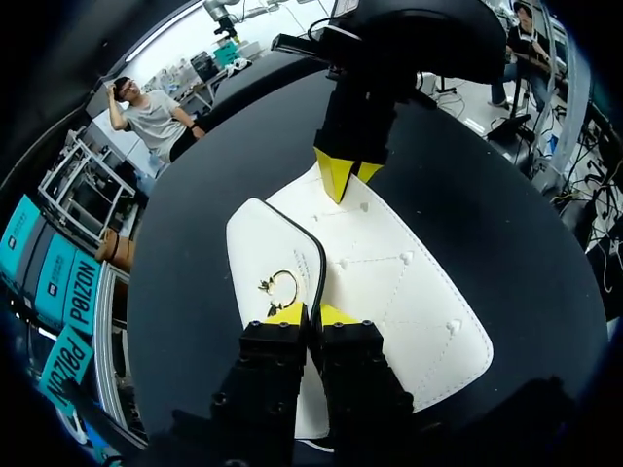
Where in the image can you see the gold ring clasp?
[282, 288]

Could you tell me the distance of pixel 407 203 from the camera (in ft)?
0.61

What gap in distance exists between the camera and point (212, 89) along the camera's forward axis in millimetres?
3102

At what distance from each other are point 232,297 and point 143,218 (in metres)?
0.47

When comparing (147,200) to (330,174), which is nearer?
(330,174)

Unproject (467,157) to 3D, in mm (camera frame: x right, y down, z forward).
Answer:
(188, -89, 182)

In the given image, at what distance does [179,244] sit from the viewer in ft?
0.96

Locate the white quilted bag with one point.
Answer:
[400, 281]

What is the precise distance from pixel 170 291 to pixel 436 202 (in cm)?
36.2

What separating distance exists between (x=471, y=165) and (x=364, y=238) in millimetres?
177

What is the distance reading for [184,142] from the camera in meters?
1.13

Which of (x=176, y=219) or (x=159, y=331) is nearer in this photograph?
(x=159, y=331)

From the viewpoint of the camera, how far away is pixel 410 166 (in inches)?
8.10

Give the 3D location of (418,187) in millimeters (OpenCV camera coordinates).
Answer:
(111, -46, 190)

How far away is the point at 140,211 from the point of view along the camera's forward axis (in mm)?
2620

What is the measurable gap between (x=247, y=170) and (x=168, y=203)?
0.24m

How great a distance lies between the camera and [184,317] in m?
0.21

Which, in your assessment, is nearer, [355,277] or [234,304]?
[355,277]

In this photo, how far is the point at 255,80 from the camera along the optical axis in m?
0.75
